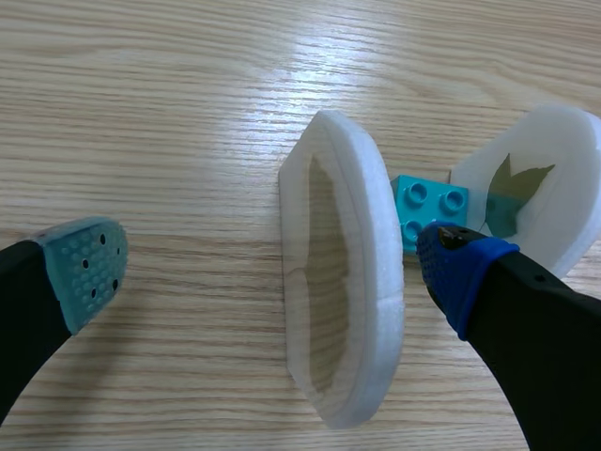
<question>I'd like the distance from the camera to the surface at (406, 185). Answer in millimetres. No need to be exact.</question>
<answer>164</answer>
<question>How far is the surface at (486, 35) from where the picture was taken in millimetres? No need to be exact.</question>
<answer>215</answer>
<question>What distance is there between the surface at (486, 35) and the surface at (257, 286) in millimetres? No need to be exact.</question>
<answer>196</answer>
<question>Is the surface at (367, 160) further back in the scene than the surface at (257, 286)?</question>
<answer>Nope</answer>
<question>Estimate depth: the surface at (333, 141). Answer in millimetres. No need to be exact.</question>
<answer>106</answer>
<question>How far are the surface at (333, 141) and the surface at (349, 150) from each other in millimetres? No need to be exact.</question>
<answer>11</answer>
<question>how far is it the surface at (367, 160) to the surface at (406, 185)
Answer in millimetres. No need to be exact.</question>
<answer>76</answer>
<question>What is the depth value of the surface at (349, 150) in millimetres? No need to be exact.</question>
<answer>97</answer>
